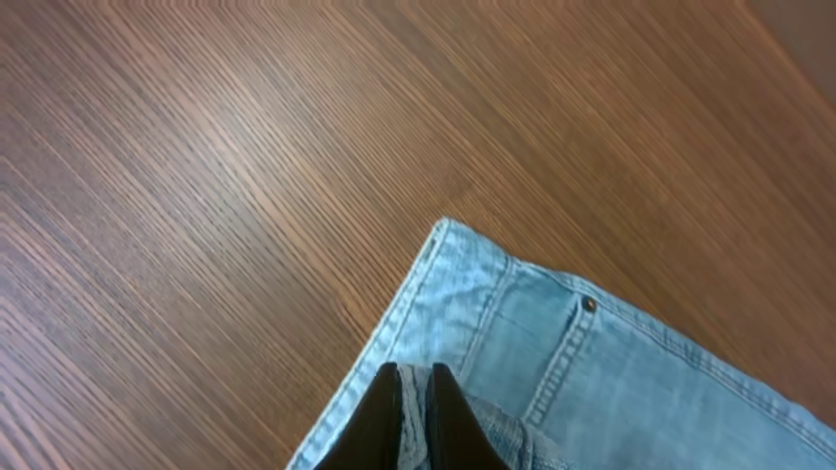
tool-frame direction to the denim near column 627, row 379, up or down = Down.
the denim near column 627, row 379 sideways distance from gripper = Right: 11.8cm.
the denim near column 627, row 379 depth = 23.7cm.
